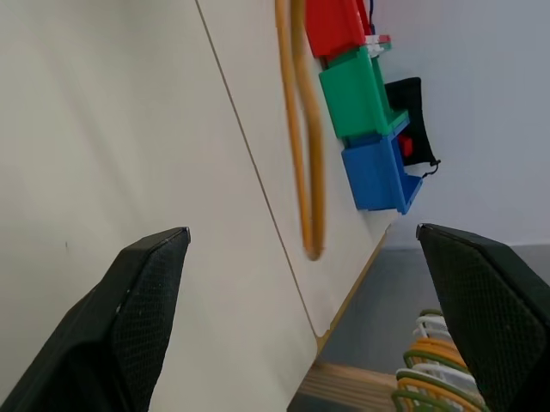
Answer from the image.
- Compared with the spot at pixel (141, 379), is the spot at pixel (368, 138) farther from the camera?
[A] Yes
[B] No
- [A] Yes
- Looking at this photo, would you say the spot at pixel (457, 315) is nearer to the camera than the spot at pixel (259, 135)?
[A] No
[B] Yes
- [B] Yes
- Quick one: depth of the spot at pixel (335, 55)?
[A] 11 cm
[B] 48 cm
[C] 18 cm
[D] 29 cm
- [B] 48 cm
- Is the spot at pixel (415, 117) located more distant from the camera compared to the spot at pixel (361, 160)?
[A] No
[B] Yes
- [B] Yes
